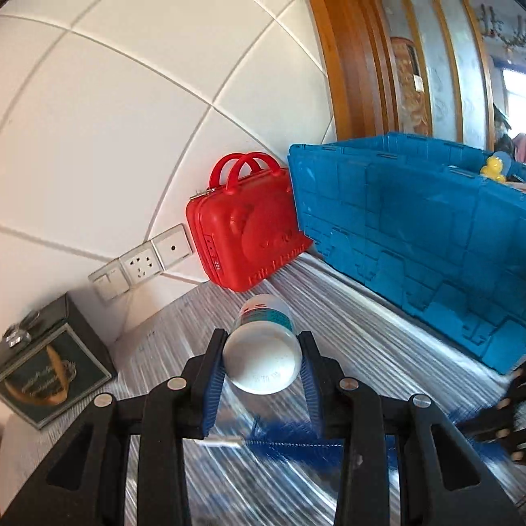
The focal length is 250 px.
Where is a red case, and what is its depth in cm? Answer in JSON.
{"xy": [245, 239], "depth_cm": 48.7}
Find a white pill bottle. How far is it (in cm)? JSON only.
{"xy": [262, 353], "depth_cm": 10.2}
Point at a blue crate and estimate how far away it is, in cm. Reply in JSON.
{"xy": [443, 243], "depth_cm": 25.2}
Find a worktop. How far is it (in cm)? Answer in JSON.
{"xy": [362, 320], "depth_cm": 43.9}
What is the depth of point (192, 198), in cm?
49.5
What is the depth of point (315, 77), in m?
0.626
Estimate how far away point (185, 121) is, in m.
0.454
